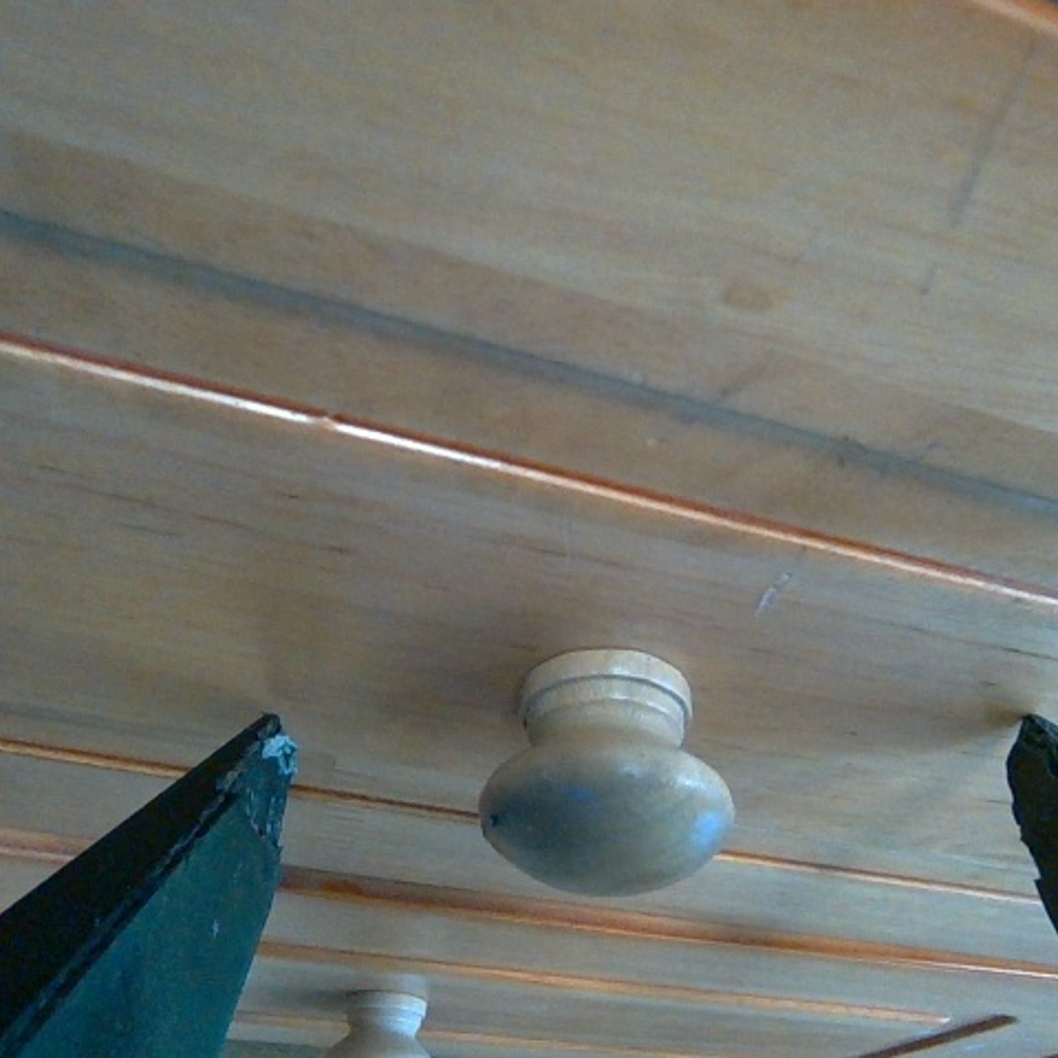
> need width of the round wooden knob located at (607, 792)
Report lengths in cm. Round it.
2
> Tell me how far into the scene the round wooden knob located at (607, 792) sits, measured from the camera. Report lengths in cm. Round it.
8
